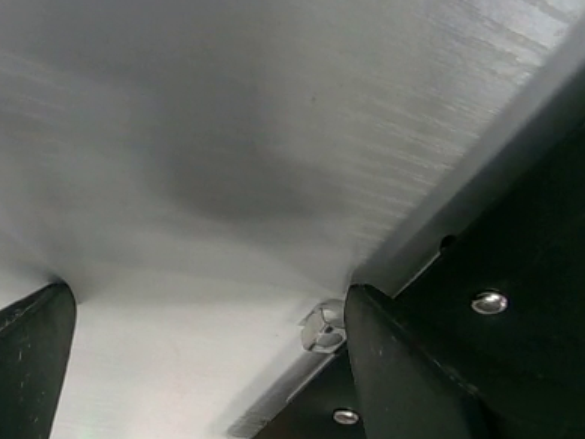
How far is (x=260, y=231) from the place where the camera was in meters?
0.13

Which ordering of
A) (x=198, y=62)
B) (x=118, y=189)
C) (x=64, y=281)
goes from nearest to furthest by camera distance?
1. (x=198, y=62)
2. (x=118, y=189)
3. (x=64, y=281)

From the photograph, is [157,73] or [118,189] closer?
[157,73]

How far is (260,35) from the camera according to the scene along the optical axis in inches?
3.50

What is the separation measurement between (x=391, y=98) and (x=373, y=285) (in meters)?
0.06

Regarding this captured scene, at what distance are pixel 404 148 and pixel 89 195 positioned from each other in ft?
0.20

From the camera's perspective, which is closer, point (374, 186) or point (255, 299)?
point (374, 186)

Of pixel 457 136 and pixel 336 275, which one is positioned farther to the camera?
pixel 336 275

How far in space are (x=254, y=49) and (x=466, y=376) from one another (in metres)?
0.06

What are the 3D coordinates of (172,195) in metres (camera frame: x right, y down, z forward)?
(-0.024, -0.005, 0.116)

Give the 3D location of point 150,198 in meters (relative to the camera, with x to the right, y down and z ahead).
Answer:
(-0.028, -0.004, 0.115)

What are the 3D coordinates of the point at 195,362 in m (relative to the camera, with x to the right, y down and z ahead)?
(-0.030, 0.043, 0.176)

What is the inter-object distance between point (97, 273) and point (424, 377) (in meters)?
0.08

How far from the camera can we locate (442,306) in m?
0.14

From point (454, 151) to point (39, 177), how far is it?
0.257 feet

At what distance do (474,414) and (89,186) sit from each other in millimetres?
78

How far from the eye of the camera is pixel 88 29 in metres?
0.09

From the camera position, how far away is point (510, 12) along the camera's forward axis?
0.298 feet

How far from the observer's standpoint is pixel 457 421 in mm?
82

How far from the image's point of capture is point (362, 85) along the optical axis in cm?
9.9

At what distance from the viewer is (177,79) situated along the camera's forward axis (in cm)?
9.4

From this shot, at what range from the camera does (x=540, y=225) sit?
0.12 metres

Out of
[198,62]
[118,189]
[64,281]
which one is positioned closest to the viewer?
[198,62]
